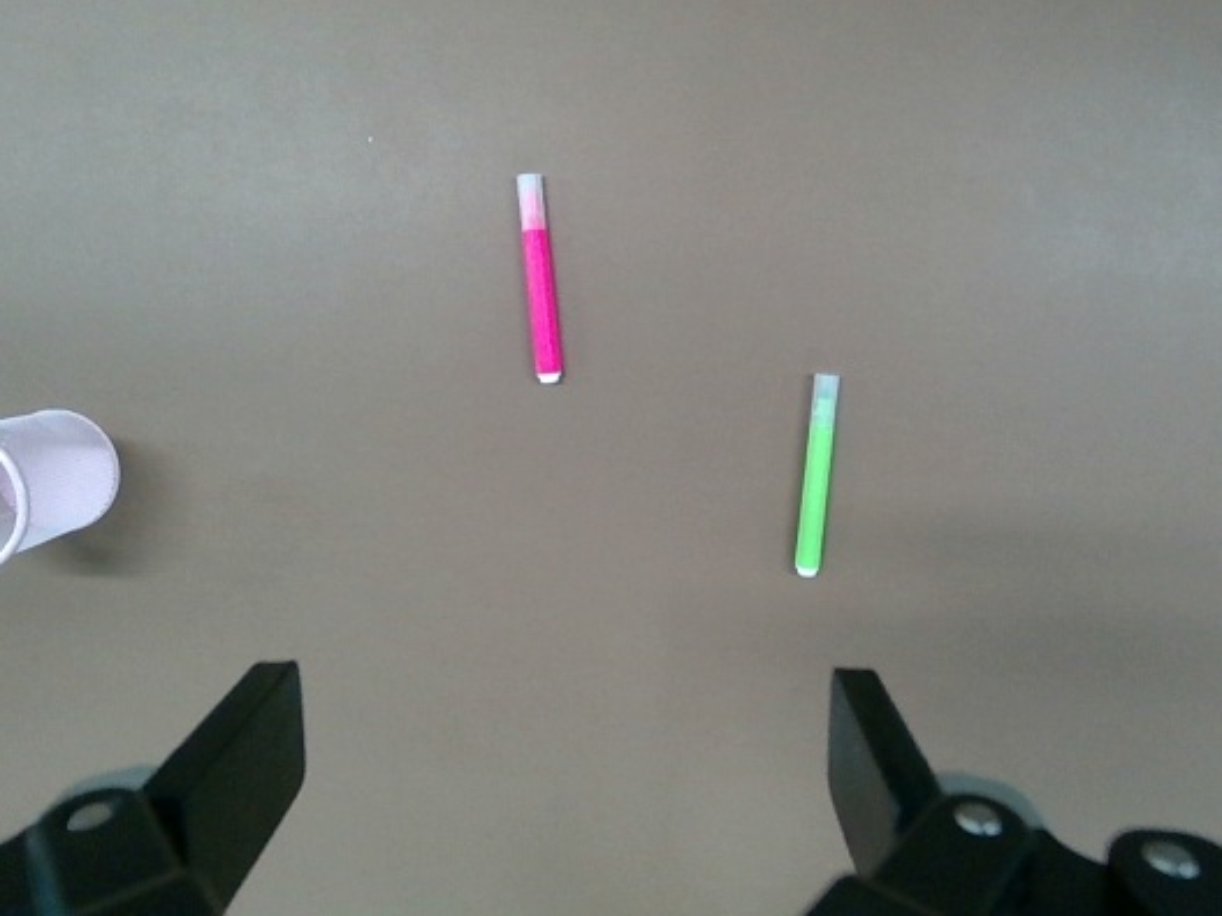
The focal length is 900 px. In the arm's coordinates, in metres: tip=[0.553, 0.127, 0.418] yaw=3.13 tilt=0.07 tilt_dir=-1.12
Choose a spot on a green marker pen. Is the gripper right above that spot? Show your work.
Green marker pen: pixel (824, 388)
Spot straight below the gripper: (634, 421)
Gap right in the image ≈ 0.122 m
Gap up in the image ≈ 0.020 m
Image right, in the arm's axes = (cos(yaw), sin(yaw)) = (cos(3.13), sin(3.13)) = (-1.000, 0.012)
Image up, in the arm's axes = (-sin(yaw), cos(yaw)) = (-0.012, -1.000)
Move = gap right × image right + gap up × image up = 0.122 × (-1.000, 0.012) + 0.020 × (-0.012, -1.000) = (-0.122, -0.019) m
Target = tip + move = (0.553, 0.127) + (-0.122, -0.019) = (0.431, 0.108) m
Length of the move = √((-0.122)² + (-0.019)²) = 0.123 m
Lined up (within 0.02 m)? 0.123 ≥ 0.02, so no
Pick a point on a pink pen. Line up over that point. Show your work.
Pink pen: pixel (529, 184)
Spot straight below the gripper: (634, 421)
Gap right in the image ≈ -0.065 m
Gap up in the image ≈ 0.151 m
Image right, in the arm's axes = (cos(yaw), sin(yaw)) = (cos(3.13), sin(3.13)) = (-1.000, 0.012)
Image up, in the arm's axes = (-sin(yaw), cos(yaw)) = (-0.012, -1.000)
Move = gap right × image right + gap up × image up = -0.065 × (-1.000, 0.012) + 0.151 × (-0.012, -1.000) = (0.063, -0.152) m
Target = tip + move = (0.553, 0.127) + (0.063, -0.152) = (0.616, -0.025) m
Length of the move = √(0.063² + (-0.152)²) = 0.165 m
Lined up before the move (within 0.02 m)? 0.165 ≥ 0.02, so no
